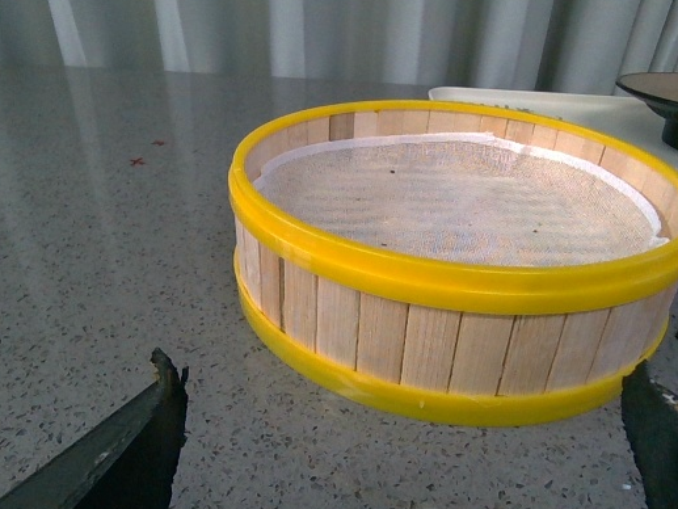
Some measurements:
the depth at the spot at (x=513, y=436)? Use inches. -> It's roughly 7.5 inches from the lens.
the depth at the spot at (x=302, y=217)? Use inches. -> It's roughly 11.1 inches from the lens.
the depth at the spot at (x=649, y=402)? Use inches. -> It's roughly 3.5 inches from the lens.
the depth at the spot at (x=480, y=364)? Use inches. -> It's roughly 7.1 inches from the lens.
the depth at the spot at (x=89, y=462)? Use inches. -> It's roughly 2.8 inches from the lens.
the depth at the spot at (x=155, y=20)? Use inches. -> It's roughly 27.9 inches from the lens.
